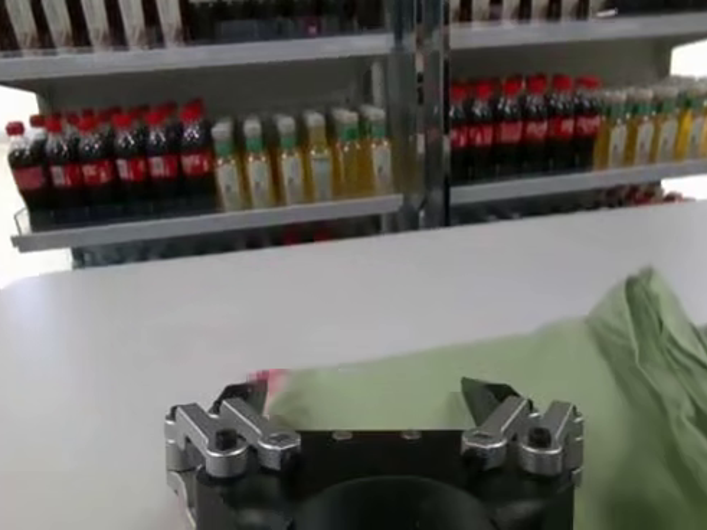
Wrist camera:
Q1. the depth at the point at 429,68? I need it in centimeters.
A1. About 97.6 cm from the camera.

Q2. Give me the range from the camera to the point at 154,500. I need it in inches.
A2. Around 9.6 in.

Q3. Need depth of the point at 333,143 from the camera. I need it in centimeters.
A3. Looks like 113.1 cm.

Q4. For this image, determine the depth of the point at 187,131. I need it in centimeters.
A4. About 104.7 cm from the camera.

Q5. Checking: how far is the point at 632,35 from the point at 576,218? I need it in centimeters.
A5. 79.9 cm or so.

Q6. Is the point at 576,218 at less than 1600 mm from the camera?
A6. Yes

